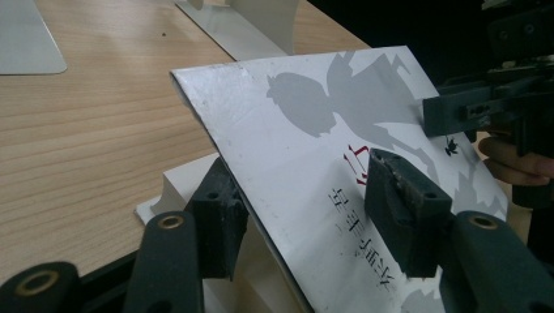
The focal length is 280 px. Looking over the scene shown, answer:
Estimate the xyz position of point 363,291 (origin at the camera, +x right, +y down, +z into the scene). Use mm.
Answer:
(26, 41, 85)

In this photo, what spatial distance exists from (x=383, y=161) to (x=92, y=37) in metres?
0.243

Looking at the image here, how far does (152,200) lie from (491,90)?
207 millimetres

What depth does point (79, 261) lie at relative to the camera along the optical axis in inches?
4.54

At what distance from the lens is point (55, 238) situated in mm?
118

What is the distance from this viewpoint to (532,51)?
0.663 ft

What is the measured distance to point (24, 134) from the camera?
5.70 inches

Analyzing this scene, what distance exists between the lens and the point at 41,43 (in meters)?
0.193

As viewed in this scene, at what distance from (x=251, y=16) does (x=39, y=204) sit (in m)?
0.319

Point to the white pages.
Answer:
(171,187)

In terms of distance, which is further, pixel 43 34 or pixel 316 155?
pixel 43 34

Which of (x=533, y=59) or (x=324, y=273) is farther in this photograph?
(x=533, y=59)

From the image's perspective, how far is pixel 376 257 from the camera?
93mm

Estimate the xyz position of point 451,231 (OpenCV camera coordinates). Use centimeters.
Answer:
(4.0, 1.7, 6.4)

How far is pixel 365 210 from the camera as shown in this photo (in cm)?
10.0

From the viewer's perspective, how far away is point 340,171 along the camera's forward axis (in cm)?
10.1

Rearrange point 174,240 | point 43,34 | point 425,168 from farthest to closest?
1. point 43,34
2. point 425,168
3. point 174,240

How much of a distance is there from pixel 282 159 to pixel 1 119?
6.17 inches
